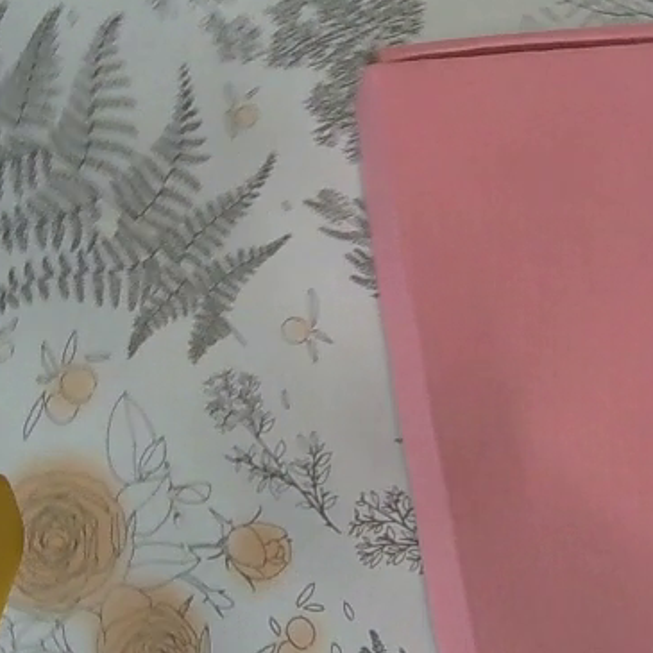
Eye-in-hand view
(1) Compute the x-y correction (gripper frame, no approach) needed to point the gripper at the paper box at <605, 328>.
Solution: right: 2.9 inches and down: 1.5 inches
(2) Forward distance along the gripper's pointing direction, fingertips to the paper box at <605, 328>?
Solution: approximately 4.1 inches
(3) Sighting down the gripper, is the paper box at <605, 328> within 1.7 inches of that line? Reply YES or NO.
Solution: NO
